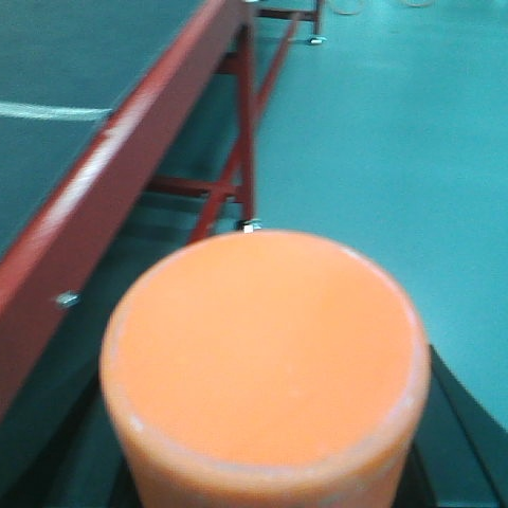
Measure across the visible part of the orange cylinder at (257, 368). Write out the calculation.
Real size ≈ 5.1 cm
Endpoints: (100, 368), (429, 368)
Size in pixels = 429 − 100 = 329 px
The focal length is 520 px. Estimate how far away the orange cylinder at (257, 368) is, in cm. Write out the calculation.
Depth = focal length × real size ÷ size in pixels = 520 × 5.1 ÷ 329 = 8.1 cm
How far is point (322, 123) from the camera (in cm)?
216.4
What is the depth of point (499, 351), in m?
1.410
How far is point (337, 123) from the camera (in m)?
2.160
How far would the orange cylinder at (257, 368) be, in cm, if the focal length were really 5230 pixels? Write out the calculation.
Depth = focal length × real size ÷ size in pixels = 5230 × 5.1 ÷ 329 = 81.1 cm
